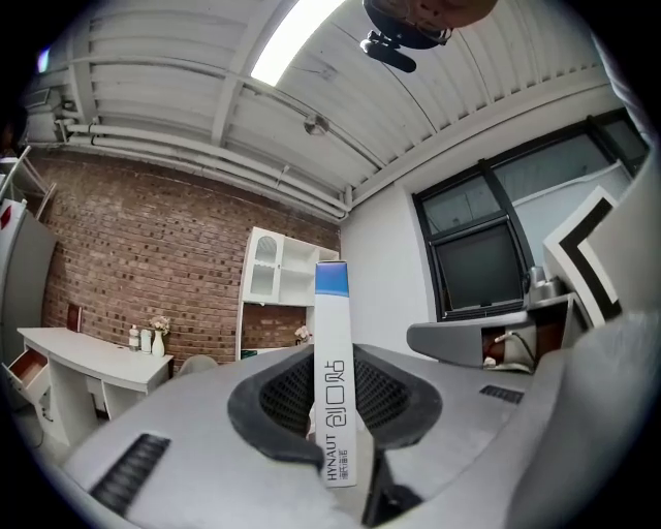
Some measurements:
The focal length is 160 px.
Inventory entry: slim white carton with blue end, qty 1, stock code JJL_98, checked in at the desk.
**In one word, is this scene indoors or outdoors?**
Indoors

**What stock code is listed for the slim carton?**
JJL_98

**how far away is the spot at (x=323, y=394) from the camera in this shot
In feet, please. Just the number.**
0.2

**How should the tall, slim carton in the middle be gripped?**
Hold it gently by its two long sides so the carton doesn't get crushed.

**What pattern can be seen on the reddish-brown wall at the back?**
It has rows of bricks separated by lighter mortar lines.

